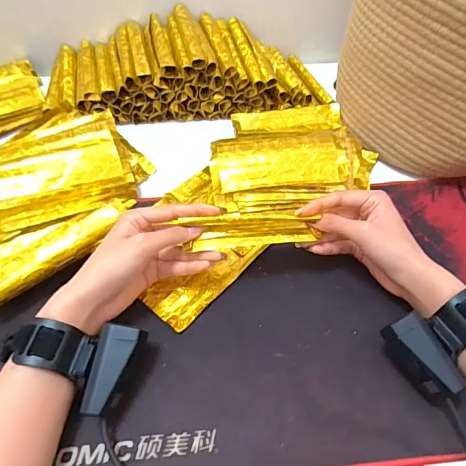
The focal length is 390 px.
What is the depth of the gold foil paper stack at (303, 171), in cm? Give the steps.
Opposite edges: (209, 173), (376, 160)
Physical size: about 19.3 cm
Apparent size = sqrt((376 - 209)^2 + (173 - 160)^2) = 168 px
Distance = focal length * physical size / apparent size = 390 * 19.3 / 168 = 44.8 cm
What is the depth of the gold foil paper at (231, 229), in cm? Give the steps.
Opposite edges: (184, 245), (318, 232)
Physical size: about 12.7 cm
Apparent size = sqrt((318 - 184)^2 + (245 - 232)^2) = 135 px
Distance = focal length * physical size / apparent size = 390 * 12.7 / 135 = 36.7 cm
